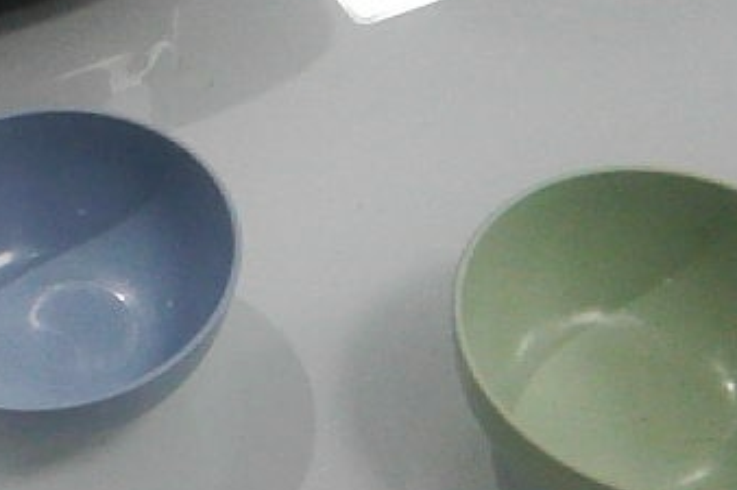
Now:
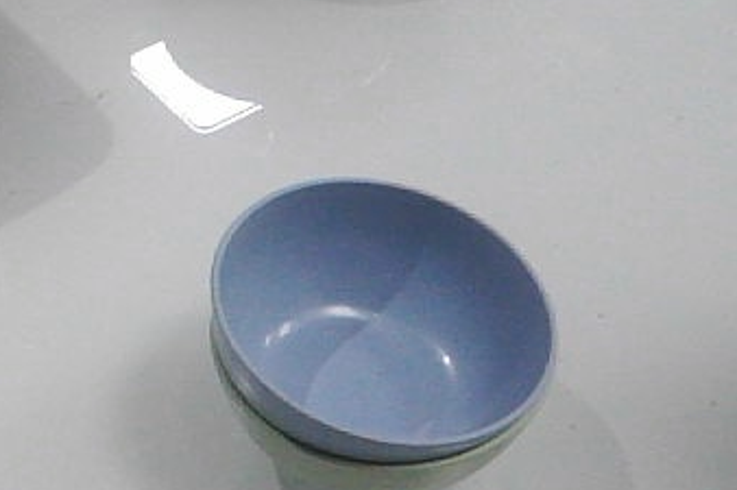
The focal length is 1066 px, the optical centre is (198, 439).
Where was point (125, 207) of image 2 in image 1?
[341, 119]
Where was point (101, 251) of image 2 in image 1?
[309, 168]
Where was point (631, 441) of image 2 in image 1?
out of view
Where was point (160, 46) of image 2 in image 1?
out of view
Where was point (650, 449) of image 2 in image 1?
out of view
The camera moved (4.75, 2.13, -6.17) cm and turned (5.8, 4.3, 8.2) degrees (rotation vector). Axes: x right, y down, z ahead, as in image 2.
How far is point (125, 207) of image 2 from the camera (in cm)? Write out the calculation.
In image 1: (341, 119)
Lens distortion: small
Without the rotation = (341, 119) rotated by (-5.8, -4.3, -8.2) degrees = (220, 224)
Parallax in x = 220 - 125 = 95 px
Pixels from centre = 220 - 198 = 22 px
Depth = (focal length * move right - pixels from centre * move ahead) / parallax = (1066 * 4.75 - 22 * (-6.17)) / 95 = (5063.5 - (-135.74)) / 95 = 5199.24 / 95 = 54.7 cm
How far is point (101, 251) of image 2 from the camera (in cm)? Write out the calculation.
In image 1: (309, 168)
Lens distortion: small
Without the rotation = (309, 168) rotated by (-5.8, -4.3, -8.2) degrees = (196, 274)
Parallax in x = 196 - 101 = 95 px
Pixels from centre = 196 - 198 = -2 px
Depth = (focal length * move right - pixels from centre * move ahead) / parallax = (1066 * 4.75 - (-2) * (-6.17)) / 95 = (5063.5 - 12.34) / 95 = 5051.16 / 95 = 53.2 cm
